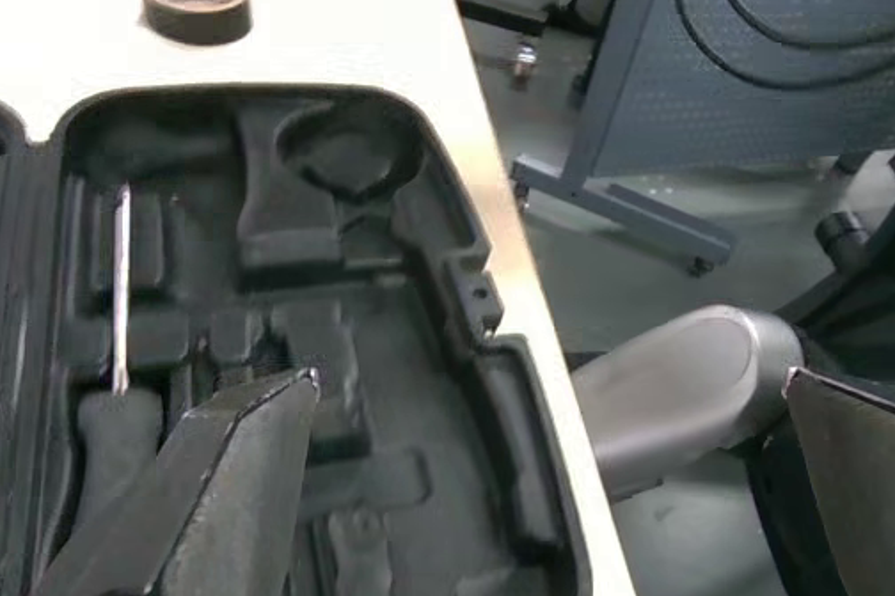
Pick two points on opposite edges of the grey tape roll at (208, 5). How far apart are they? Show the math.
Physical span ≈ 4.9 cm
Endpoints: (142, 5), (247, 5)
Span in the image = 247 − 142 = 105 px
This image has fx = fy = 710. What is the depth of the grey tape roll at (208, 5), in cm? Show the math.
Distance = focal length × physical span / span in the image = 710 × 4.9 / 105 = 33.1 cm
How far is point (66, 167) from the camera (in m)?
0.244
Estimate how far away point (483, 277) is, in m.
0.242
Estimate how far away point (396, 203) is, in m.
0.270
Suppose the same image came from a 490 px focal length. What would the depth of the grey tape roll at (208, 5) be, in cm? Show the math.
Distance = focal length × physical span / span in the image = 490 × 4.9 / 105 = 22.9 cm
